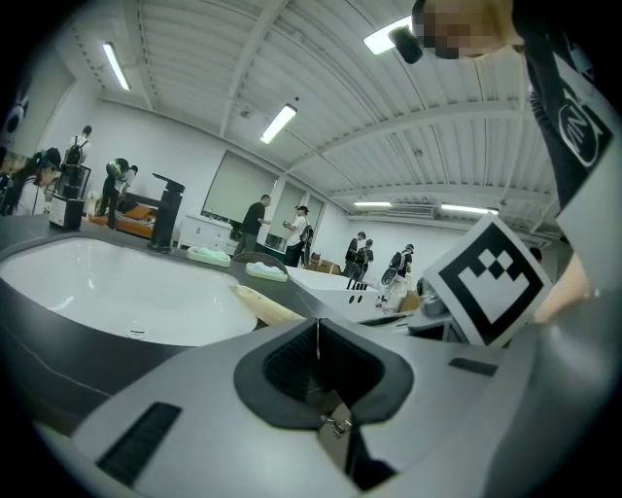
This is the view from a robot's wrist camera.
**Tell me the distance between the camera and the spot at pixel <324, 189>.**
around 4.53 m

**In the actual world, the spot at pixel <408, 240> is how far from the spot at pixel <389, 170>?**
around 2.09 m

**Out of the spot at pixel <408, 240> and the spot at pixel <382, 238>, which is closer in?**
the spot at pixel <408, 240>

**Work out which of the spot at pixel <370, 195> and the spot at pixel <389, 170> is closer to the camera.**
the spot at pixel <389, 170>

